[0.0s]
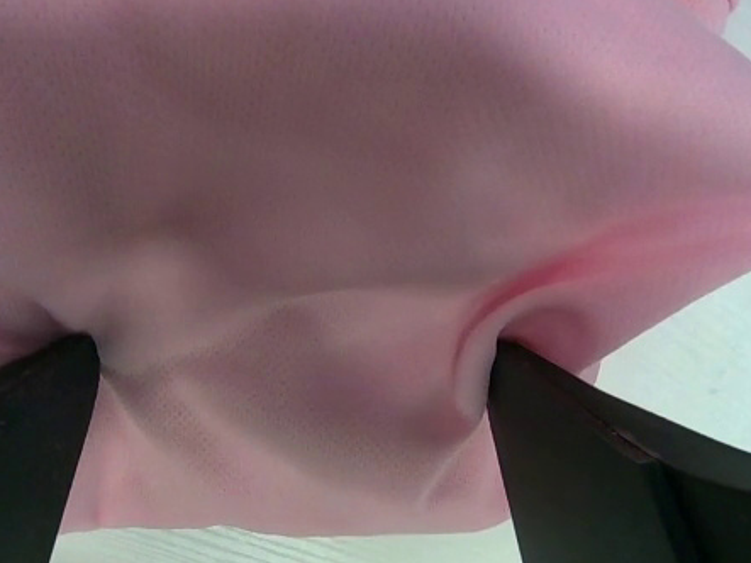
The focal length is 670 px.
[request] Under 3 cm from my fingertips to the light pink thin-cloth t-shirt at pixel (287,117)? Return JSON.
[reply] {"result": false}
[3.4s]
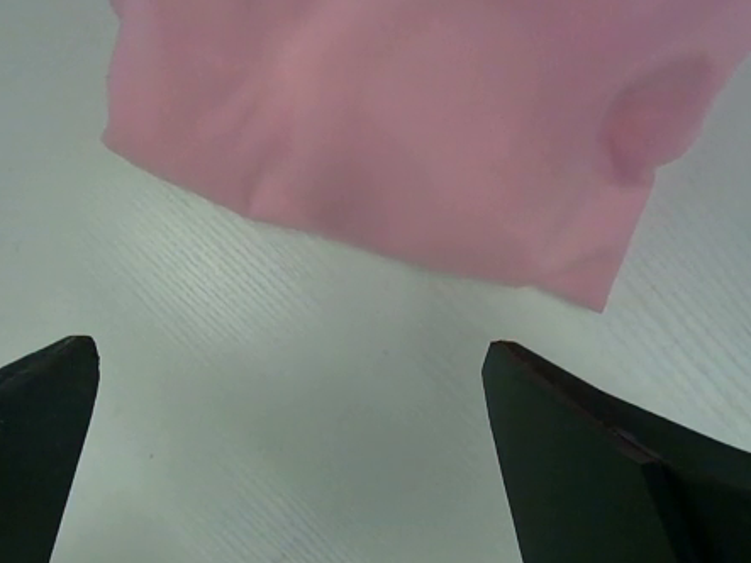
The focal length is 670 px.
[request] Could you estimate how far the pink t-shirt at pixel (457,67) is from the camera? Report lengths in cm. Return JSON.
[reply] {"result_cm": 22.5}
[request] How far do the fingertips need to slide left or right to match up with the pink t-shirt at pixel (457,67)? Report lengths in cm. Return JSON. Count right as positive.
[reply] {"right_cm": 5.4}
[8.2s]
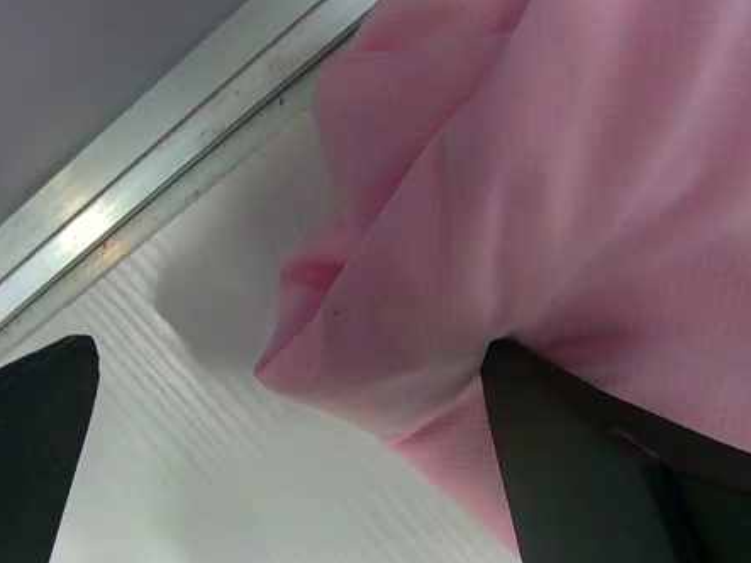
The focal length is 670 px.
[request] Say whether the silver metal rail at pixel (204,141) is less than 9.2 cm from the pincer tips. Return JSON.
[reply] {"result": true}
